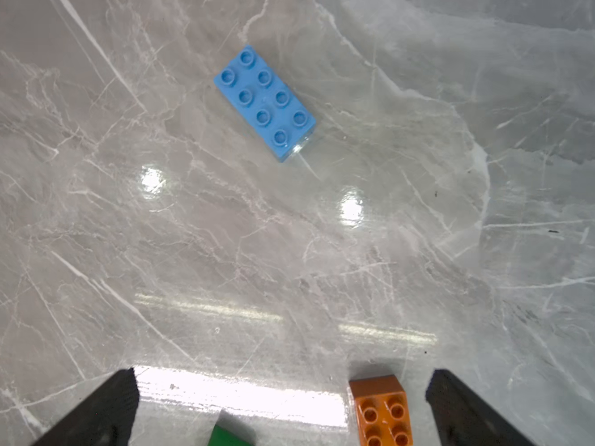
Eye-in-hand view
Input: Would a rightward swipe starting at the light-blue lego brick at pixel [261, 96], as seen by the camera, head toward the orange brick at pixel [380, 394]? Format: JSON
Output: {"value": "yes"}
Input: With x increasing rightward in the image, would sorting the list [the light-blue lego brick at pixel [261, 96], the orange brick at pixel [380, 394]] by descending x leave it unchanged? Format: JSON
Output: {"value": "no"}
